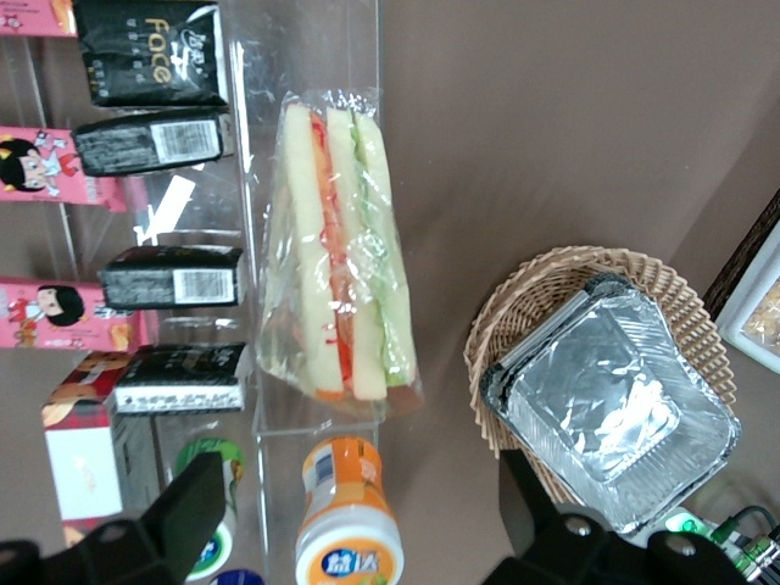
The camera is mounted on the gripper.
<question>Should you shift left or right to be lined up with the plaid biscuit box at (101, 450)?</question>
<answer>left</answer>
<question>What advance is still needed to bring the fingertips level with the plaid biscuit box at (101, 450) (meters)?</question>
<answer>0.157 metres</answer>
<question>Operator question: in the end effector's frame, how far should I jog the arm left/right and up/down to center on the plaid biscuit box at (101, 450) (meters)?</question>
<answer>left: 0.194 metres and down: 0.076 metres</answer>
